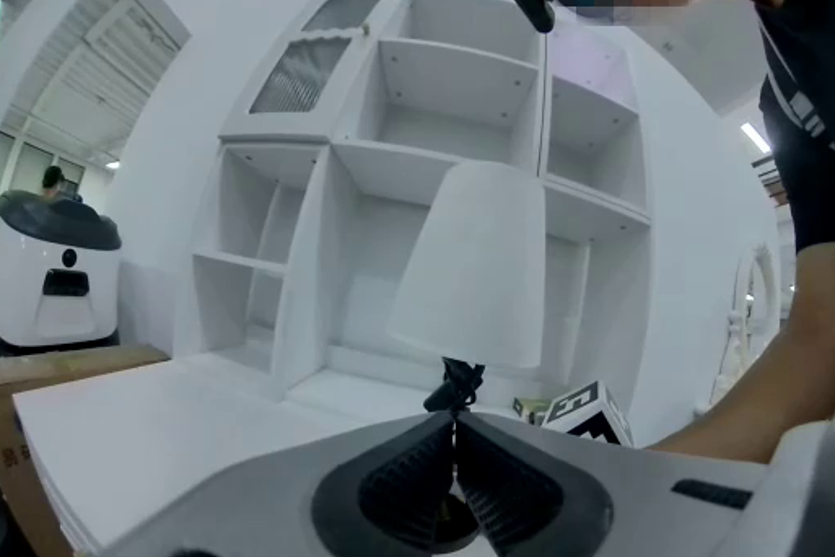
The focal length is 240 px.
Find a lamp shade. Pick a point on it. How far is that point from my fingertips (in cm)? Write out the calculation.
Where the fingertips would meet: pixel (468, 405), depth ≈ 11.0 cm
Lamp shade: pixel (477, 269), depth ≈ 18.0 cm
Ahead = object depth - fingertip depth = 18.0 - 11.0 = 7.0 cm
Right of the fingertips ≈ 1.1 cm
Down from the fingertips ≈ -7.0 cm
Straight-line distance = sqrt(ahead^2 + right^2 + down^2) = sqrt(7.0^2 + 1.1^2 + (-7.0)^2) = 10.0 cm
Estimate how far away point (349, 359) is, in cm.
60.5
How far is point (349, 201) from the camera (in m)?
0.56
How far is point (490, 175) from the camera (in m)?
0.20
